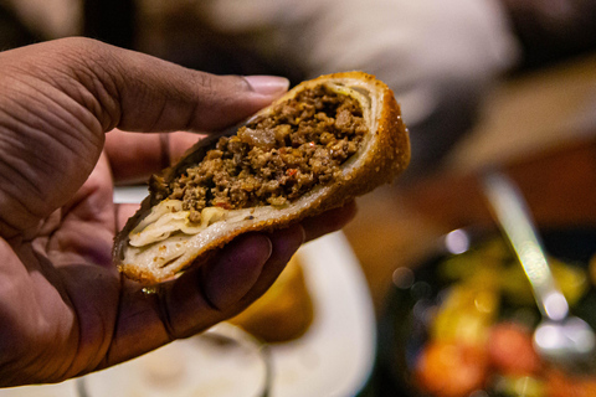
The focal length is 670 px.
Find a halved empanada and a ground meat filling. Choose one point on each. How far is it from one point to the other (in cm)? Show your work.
Halved empanada: at (268, 174), depth ~ 21.7 cm
Ground meat filling: at (273, 155), depth ~ 22.0 cm
Difference in the image plane ~ 0.6 cm
Depth difference = 22.0 - 21.7 = 0.3 cm
Total distance = sqrt(difference in the image plane**2 + depth difference**2) = sqrt(0.6**2 + 0.3**2) = 0.7 cm
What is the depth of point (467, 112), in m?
0.448
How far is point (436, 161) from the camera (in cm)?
46.3
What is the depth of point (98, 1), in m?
0.199
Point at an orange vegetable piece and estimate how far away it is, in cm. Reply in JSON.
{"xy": [513, 350], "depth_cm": 31.1}
